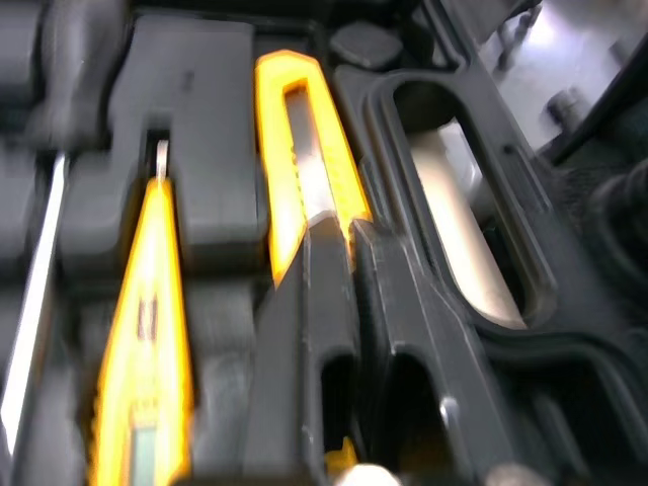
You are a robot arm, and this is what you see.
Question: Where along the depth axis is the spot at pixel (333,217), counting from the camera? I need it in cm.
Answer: 10.4

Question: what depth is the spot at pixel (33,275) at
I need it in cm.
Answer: 8.9

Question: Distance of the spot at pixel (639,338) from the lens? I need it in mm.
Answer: 97

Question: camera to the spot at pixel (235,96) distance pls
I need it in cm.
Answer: 12.9

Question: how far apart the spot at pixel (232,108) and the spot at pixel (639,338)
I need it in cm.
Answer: 12.9

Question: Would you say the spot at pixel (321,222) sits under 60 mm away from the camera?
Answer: No.

